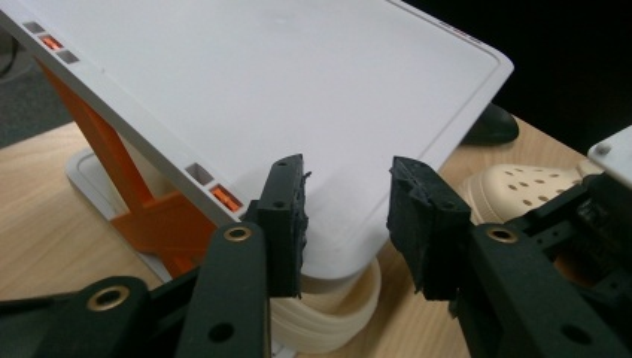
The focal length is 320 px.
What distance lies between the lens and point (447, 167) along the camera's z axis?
41.6cm

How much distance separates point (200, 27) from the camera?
174 millimetres

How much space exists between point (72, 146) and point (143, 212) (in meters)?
0.204

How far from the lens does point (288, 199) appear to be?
7.7 cm

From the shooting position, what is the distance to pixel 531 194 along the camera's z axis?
1.032ft

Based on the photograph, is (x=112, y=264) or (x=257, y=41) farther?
(x=112, y=264)

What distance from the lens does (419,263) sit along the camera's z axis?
7.6 cm

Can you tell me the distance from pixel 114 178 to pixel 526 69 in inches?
35.14

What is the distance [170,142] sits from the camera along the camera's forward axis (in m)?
0.117

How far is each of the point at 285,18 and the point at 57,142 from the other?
25.8cm

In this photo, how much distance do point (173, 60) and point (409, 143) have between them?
11.7cm

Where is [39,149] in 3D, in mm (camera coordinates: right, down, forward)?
(-256, -27, 297)

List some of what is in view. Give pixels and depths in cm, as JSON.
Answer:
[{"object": "orange leg", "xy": [127, 194], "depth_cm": 17.2}]

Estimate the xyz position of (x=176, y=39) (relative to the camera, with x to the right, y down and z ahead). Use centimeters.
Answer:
(-7.0, -7.0, 16.2)

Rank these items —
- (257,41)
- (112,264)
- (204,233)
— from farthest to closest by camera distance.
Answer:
(112,264) → (257,41) → (204,233)

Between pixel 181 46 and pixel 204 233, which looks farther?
pixel 181 46

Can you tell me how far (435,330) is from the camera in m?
0.275

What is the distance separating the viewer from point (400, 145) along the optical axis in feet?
0.485
